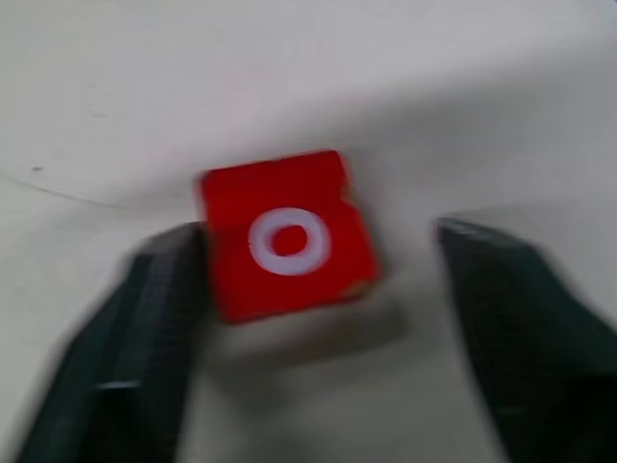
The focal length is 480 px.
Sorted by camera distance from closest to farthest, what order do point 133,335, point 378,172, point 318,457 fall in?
point 133,335
point 318,457
point 378,172

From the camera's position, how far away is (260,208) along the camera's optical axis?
9.9 centimetres

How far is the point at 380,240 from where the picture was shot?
10.8cm

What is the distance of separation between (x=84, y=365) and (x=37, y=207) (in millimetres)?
57

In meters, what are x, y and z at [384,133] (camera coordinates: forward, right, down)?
(0.119, 0.018, -0.024)

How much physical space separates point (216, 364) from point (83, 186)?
5.1 centimetres

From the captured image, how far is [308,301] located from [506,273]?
3.5cm

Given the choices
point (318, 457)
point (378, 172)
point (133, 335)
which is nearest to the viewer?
point (133, 335)

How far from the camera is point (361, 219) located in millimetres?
101

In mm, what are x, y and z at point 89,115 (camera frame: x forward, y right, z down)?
(114, -54, -29)

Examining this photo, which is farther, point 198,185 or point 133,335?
point 198,185

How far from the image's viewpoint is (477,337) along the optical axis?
0.275ft

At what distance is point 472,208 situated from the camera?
0.113 m

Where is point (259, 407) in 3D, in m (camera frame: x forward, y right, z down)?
(0.092, -0.009, 0.034)

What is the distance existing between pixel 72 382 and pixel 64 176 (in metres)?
0.062

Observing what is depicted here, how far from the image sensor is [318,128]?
117 millimetres

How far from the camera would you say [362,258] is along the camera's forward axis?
97mm

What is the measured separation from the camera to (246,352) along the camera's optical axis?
0.096 metres

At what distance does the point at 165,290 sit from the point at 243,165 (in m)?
0.037

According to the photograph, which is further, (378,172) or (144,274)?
(378,172)

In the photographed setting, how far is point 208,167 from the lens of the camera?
0.110 metres

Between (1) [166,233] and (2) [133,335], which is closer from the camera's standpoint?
(2) [133,335]
